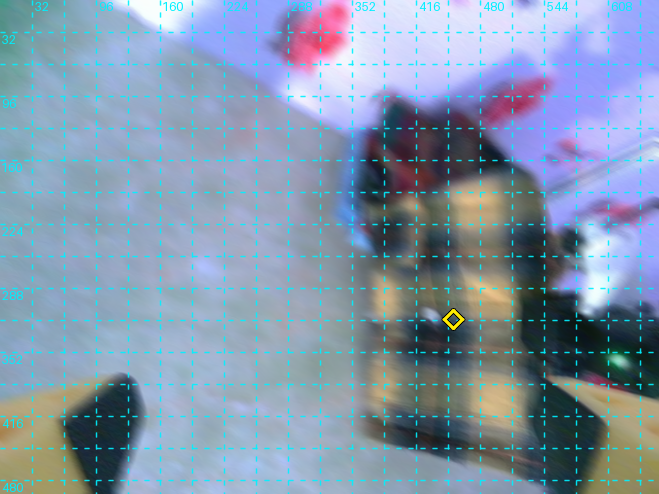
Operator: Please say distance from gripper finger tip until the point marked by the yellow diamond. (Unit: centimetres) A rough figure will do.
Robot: 38
